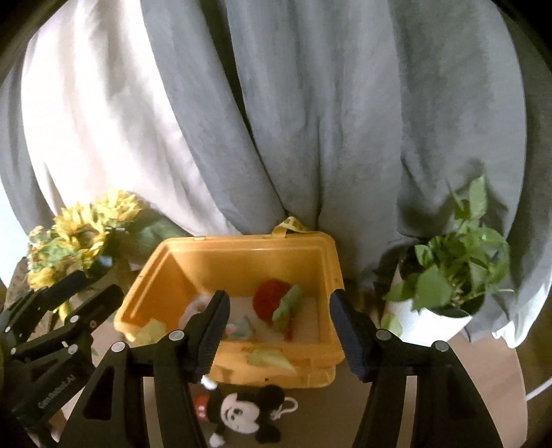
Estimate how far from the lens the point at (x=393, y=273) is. That's 0.372 m.
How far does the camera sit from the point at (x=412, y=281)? I'd estimate 0.191 m.
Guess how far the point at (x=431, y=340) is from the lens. It's 0.198 m away.
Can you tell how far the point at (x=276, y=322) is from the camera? It's roughly 0.293 m from the lens.
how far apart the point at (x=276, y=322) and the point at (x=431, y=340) Close to 0.221 m.
